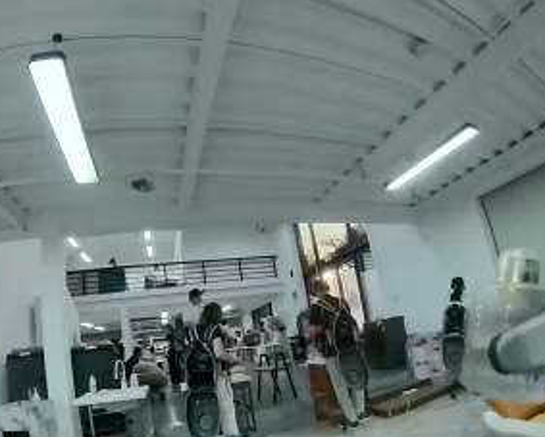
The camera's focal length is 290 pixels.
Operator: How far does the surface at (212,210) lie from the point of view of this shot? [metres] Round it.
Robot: The depth is 3.42 m.
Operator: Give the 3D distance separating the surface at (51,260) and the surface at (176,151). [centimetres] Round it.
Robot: ~175 cm
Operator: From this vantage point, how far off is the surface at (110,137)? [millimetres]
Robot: 2149 mm.
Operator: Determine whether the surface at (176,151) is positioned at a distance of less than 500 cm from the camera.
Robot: yes
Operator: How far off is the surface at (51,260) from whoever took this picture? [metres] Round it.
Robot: Somewhere near 2.54 m.
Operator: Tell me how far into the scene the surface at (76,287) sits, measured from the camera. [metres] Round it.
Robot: I'd say 4.74 m.
